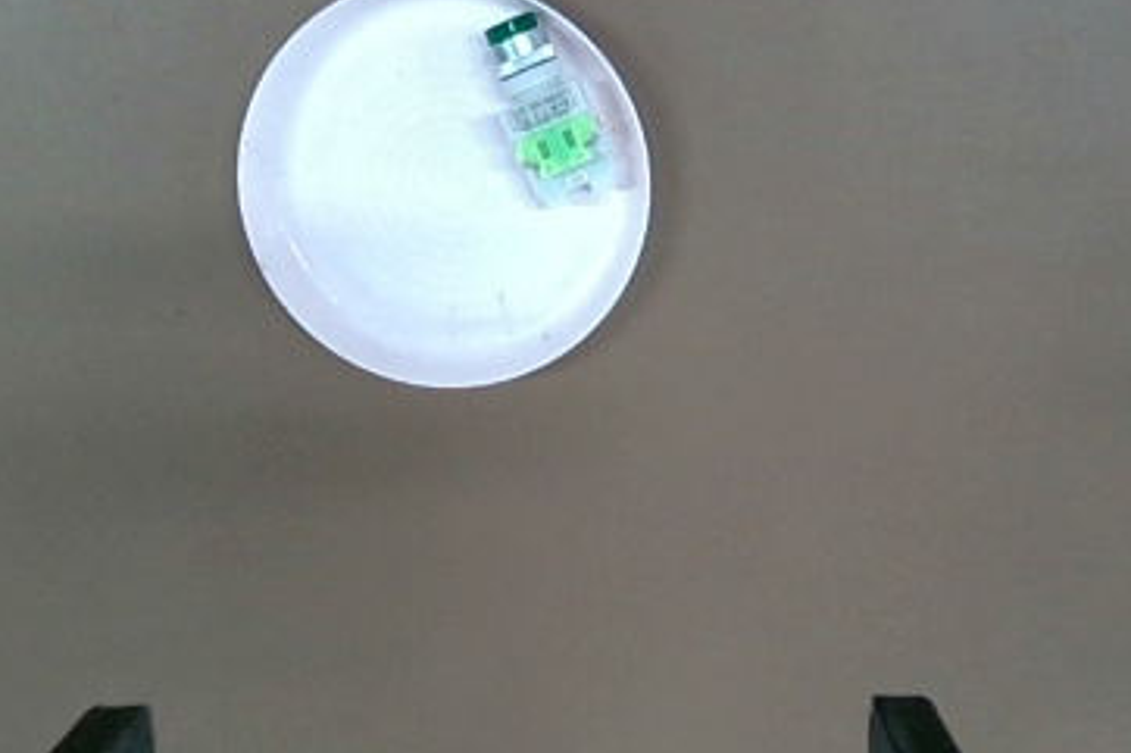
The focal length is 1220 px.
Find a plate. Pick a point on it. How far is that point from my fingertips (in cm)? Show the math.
Where the fingertips would meet: pixel (521, 727), depth ~ 16.4 cm
Plate: pixel (404, 239), depth ~ 55.7 cm
Ahead = object depth - fingertip depth = 55.7 - 16.4 = 39.3 cm
Right of the fingertips ~ -7.8 cm
Down from the fingertips ~ -7.6 cm
Total distance = sqrt(ahead**2 + right**2 + down**2) = sqrt(39.3**2 + (-7.8)**2 + (-7.6)**2) = 40.8 cm
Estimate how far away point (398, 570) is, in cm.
59.3
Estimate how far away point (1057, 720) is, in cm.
58.7
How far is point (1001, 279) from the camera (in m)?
0.546
